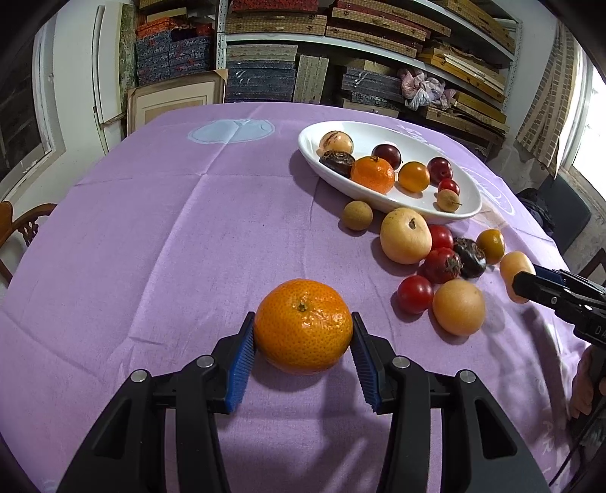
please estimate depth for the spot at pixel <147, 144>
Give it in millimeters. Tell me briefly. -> Maybe 325mm.
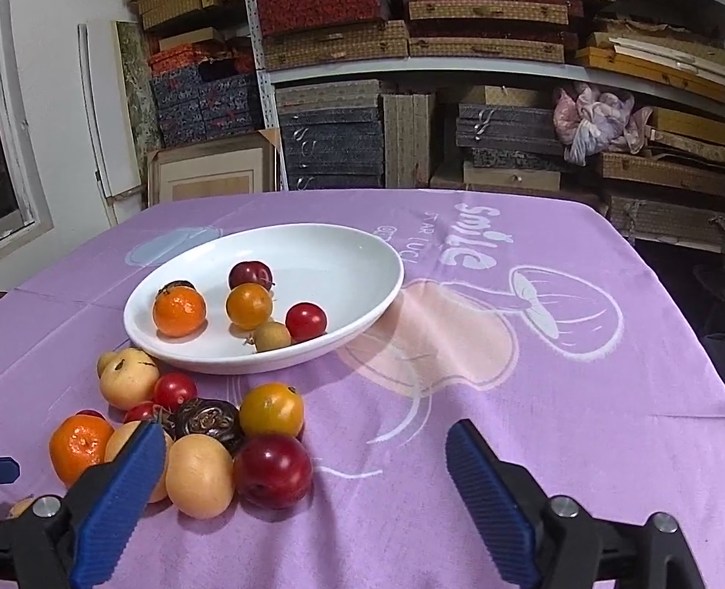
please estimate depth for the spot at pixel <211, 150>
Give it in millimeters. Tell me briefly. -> Maybe 1426mm.
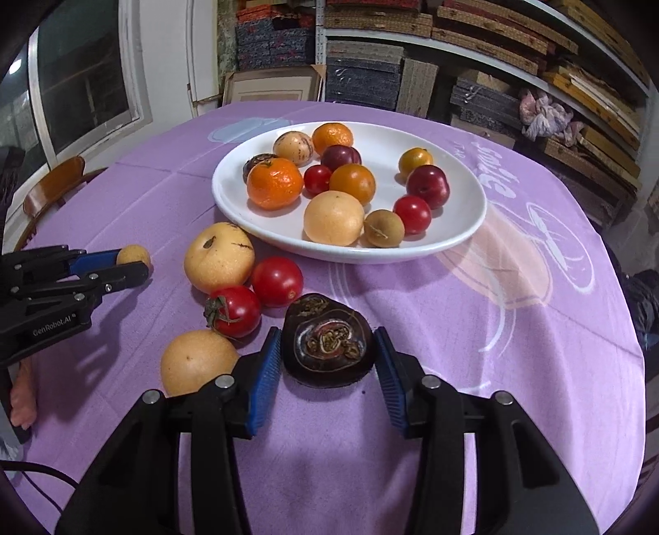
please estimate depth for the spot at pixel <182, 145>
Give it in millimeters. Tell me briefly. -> Maybe 361mm.
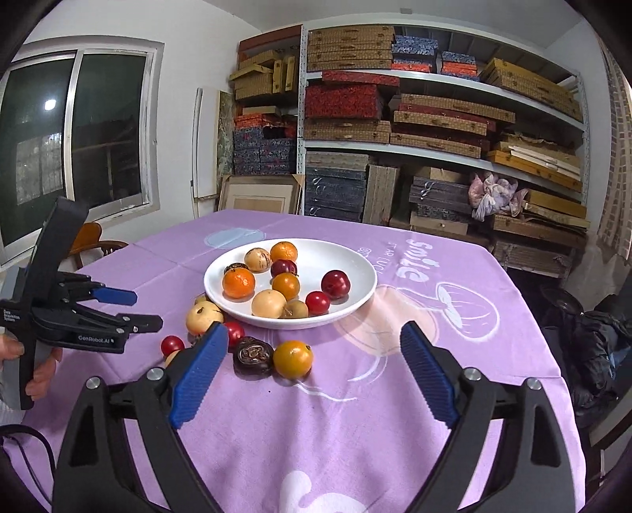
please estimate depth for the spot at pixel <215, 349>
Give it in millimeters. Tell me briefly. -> Maybe 103mm.
